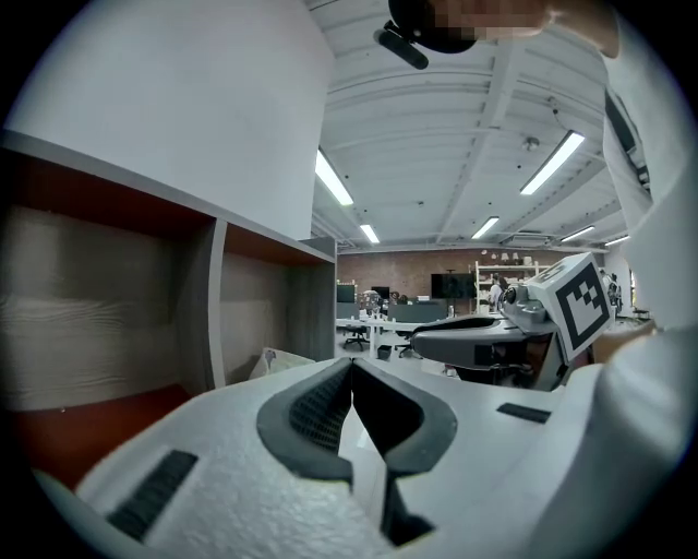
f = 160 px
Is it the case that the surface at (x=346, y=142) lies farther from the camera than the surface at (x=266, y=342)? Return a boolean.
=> true
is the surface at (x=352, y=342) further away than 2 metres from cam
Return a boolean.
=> true
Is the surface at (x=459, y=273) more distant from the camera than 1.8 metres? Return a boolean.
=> true
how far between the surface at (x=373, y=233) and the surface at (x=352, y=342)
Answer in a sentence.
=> The real-world distance between the surface at (x=373, y=233) and the surface at (x=352, y=342) is approximately 2.48 metres.
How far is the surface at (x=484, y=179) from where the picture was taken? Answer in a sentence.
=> The surface at (x=484, y=179) is at a depth of 1.93 metres.
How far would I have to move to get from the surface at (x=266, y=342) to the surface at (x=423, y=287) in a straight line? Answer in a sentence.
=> The distance separating the surface at (x=266, y=342) and the surface at (x=423, y=287) is roughly 4.70 metres.
